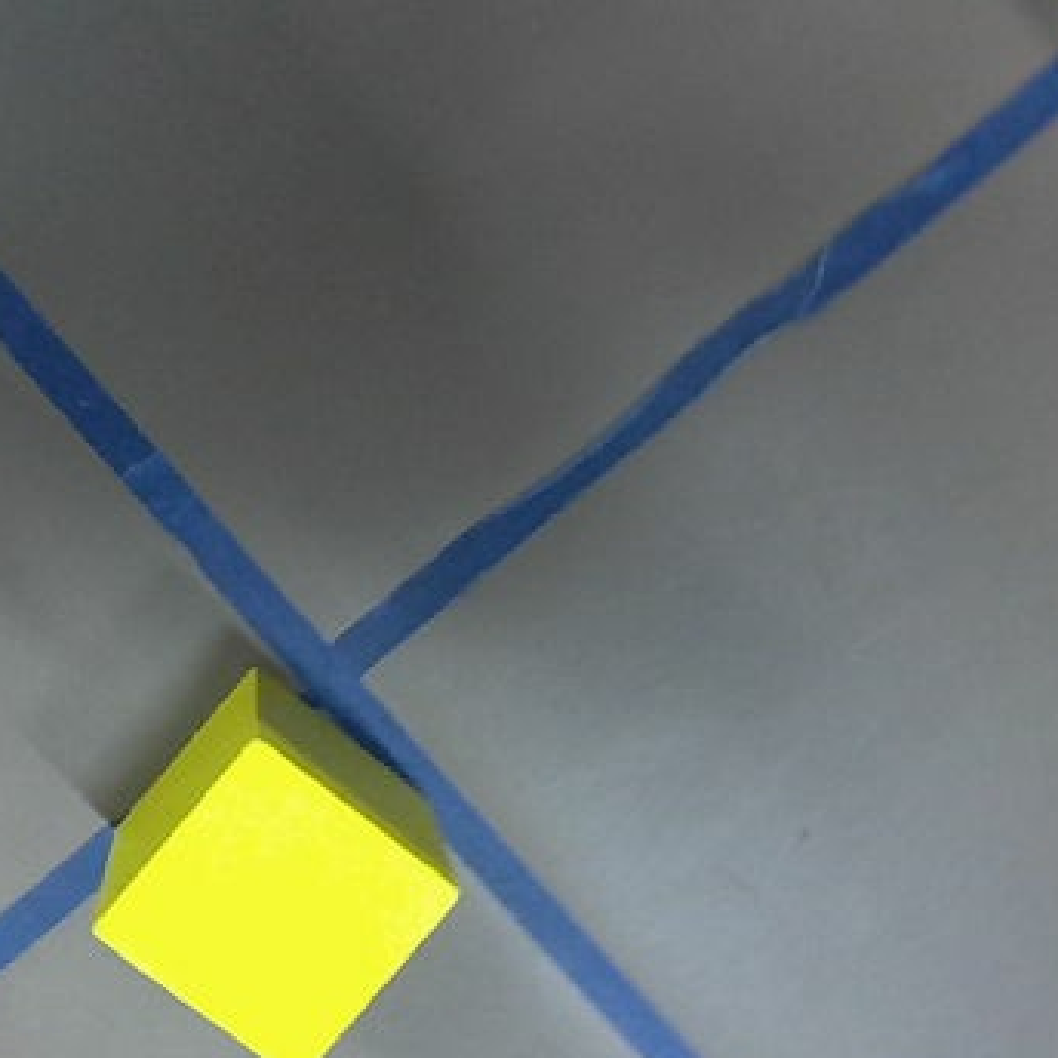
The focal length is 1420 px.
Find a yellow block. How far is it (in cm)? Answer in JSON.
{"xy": [281, 875], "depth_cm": 25.9}
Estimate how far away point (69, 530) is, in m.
0.296
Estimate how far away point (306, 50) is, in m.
0.281
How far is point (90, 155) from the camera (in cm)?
28.2
